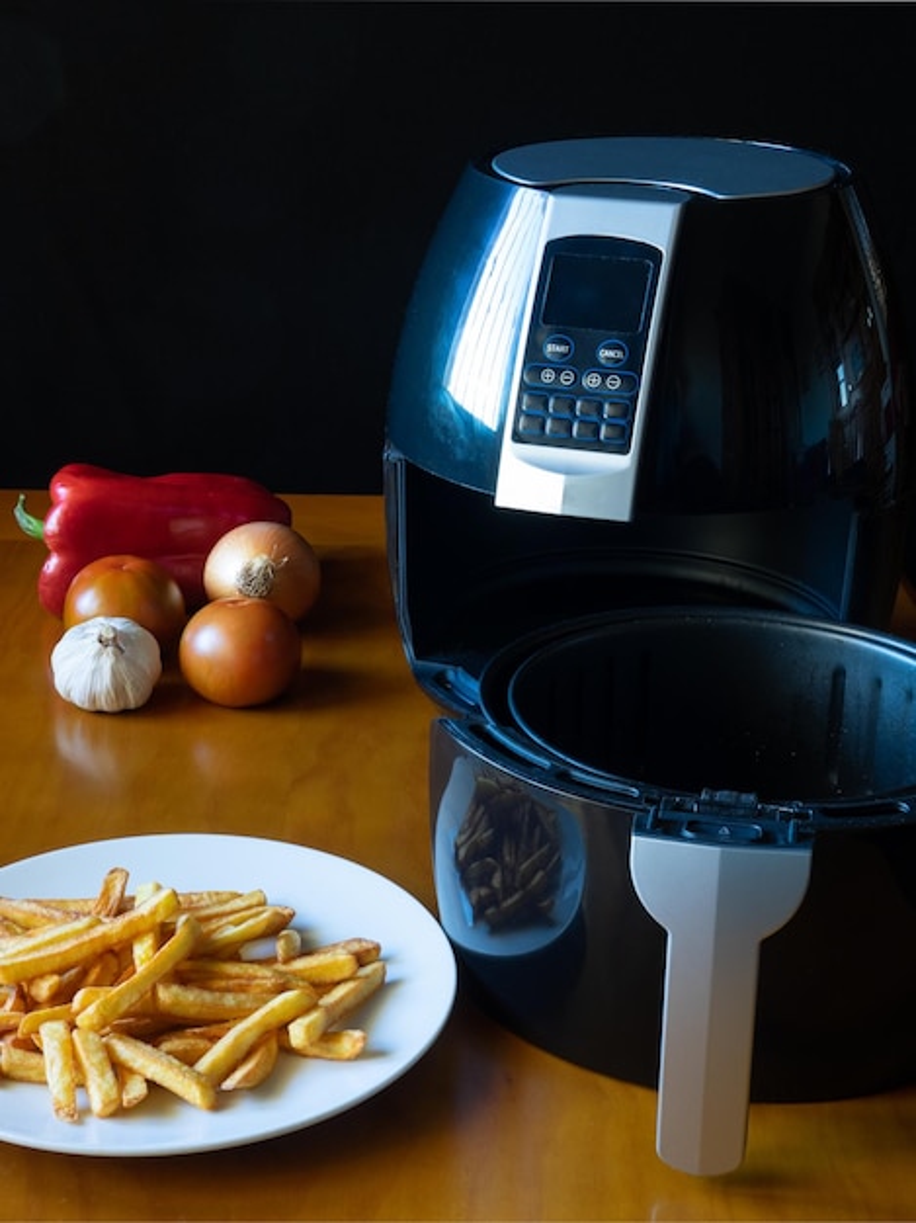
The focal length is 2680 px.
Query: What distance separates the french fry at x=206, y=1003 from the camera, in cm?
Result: approximately 116.8 cm
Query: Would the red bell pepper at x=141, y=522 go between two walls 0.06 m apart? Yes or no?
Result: no
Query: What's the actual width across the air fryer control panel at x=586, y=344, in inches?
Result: approximately 2.2 in
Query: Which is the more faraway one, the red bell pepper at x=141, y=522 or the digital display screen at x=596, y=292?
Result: the red bell pepper
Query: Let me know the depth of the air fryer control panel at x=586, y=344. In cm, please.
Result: approximately 132.5 cm
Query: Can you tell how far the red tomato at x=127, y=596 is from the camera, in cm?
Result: approximately 158.3 cm
